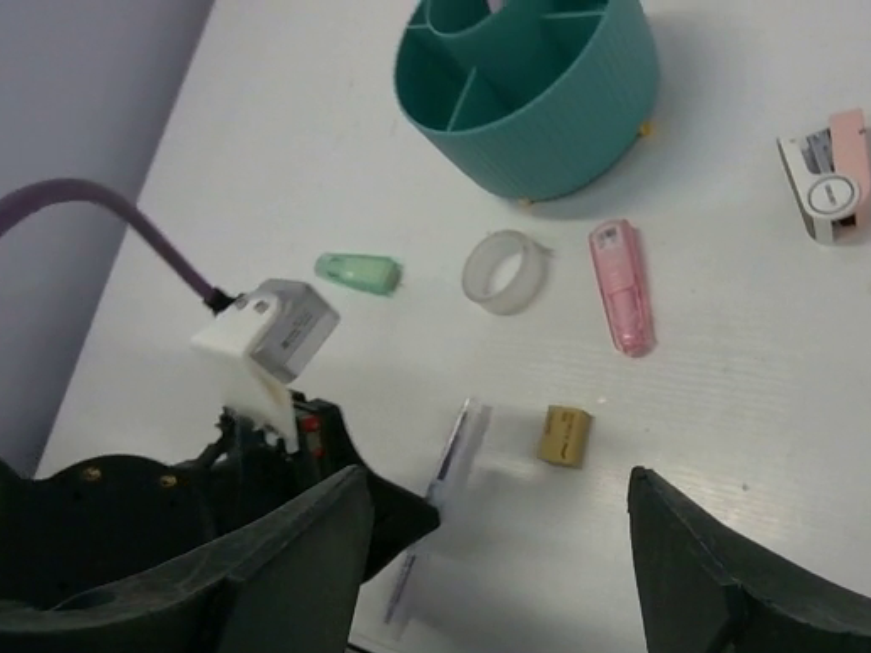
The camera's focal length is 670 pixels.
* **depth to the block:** 37.3 centimetres
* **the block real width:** 2.6 centimetres
